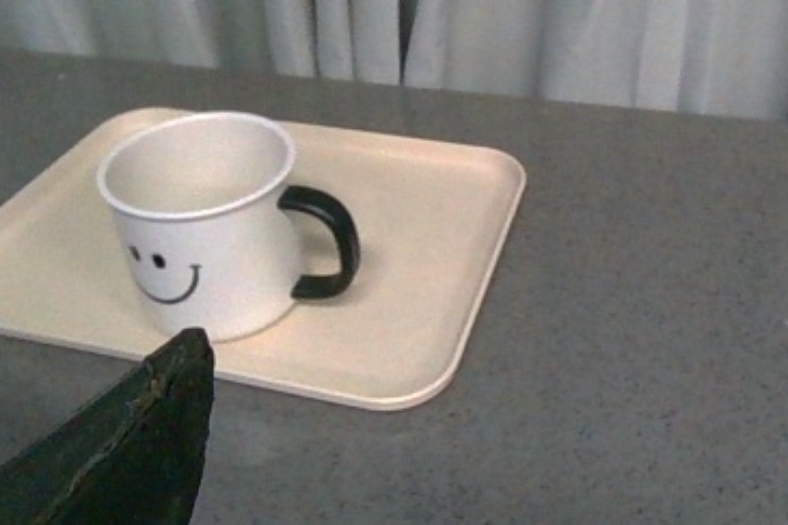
**Estimate the mug located at (219, 221)'s real width, not how big it looks in the image. Report lengths in cm.**
That'd be about 9.5 centimeters.

**Give me the range from the camera to the mug located at (219, 221). Report lengths in cm.**
Somewhere near 39.4 centimeters.

